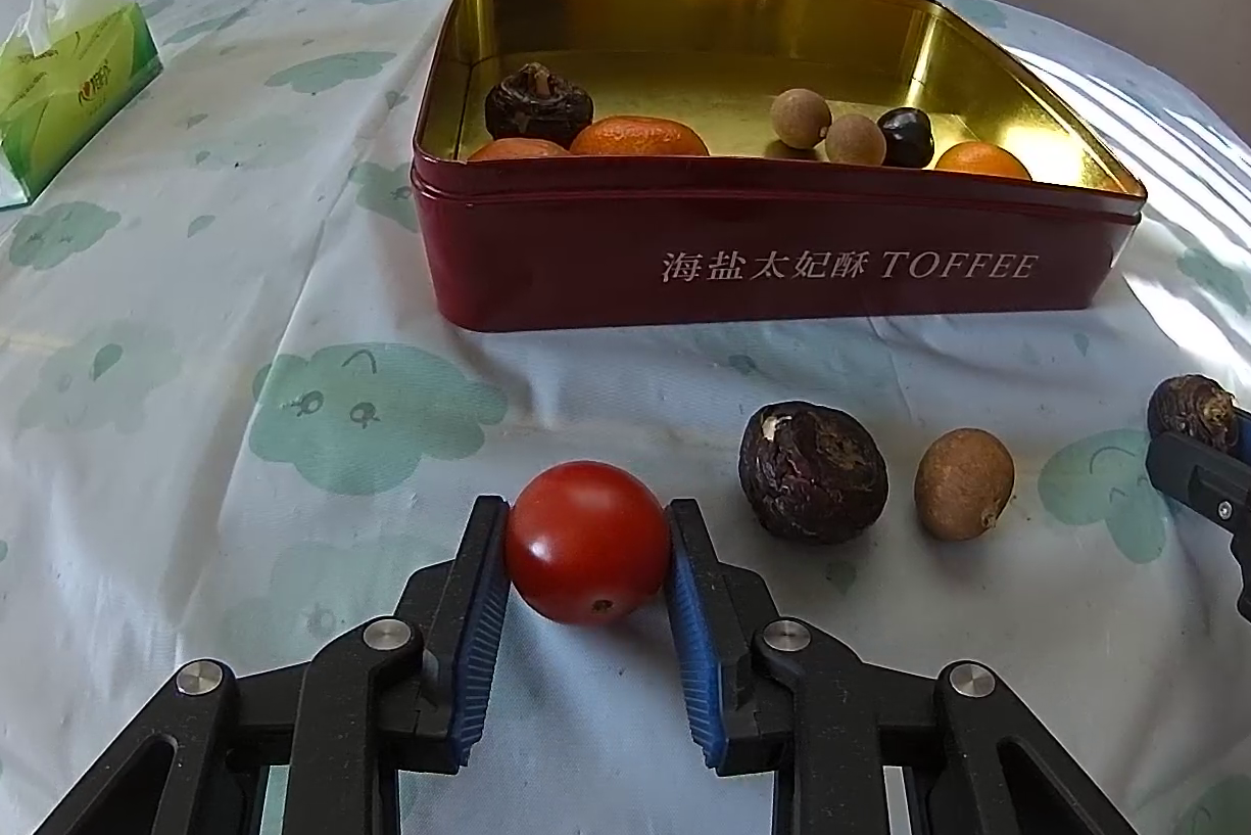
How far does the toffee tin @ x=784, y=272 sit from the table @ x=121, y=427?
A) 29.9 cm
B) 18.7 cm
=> B
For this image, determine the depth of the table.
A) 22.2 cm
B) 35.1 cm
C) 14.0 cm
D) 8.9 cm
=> C
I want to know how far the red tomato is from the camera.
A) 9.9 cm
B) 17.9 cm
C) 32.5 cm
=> A
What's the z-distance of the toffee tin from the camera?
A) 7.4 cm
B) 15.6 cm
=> B
